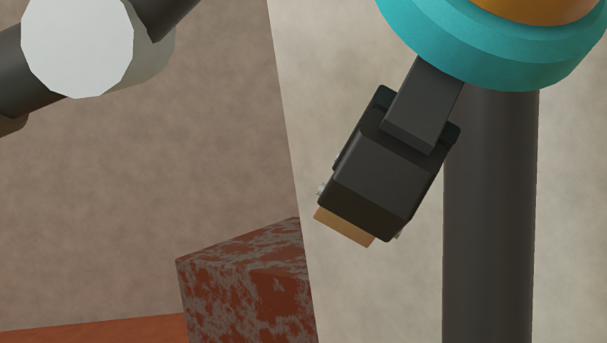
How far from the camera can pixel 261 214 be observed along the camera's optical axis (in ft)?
12.044

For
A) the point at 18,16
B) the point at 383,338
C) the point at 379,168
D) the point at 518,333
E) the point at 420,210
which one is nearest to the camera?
the point at 379,168

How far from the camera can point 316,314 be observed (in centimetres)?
93.0

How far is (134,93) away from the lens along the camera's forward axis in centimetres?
363.9

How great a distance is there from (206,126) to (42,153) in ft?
2.270

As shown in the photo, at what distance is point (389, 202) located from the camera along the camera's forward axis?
0.276 meters

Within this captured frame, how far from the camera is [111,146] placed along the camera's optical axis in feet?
12.110

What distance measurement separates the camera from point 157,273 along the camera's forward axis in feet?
12.368

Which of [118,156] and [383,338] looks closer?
[383,338]

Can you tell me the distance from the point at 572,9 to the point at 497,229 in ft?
0.730

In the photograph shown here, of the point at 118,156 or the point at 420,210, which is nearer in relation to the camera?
the point at 420,210

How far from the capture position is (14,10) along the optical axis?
363.3cm

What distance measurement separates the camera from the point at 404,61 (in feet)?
2.546

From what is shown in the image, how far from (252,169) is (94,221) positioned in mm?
698

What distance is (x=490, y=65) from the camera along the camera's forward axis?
0.904 feet

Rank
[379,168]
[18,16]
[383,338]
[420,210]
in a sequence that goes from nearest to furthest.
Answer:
[379,168] → [420,210] → [383,338] → [18,16]

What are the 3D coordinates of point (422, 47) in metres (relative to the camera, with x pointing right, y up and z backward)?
(0.036, 0.038, -0.281)

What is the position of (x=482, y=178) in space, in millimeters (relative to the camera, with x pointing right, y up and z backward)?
(92, -4, -473)

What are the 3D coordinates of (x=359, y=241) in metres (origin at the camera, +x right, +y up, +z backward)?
(0.020, -0.025, -0.335)

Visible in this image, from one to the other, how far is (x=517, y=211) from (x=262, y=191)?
318.8cm

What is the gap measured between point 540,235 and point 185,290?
6.040 ft

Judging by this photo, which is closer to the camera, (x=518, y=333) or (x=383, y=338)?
(x=518, y=333)

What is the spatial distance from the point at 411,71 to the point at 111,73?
240 millimetres
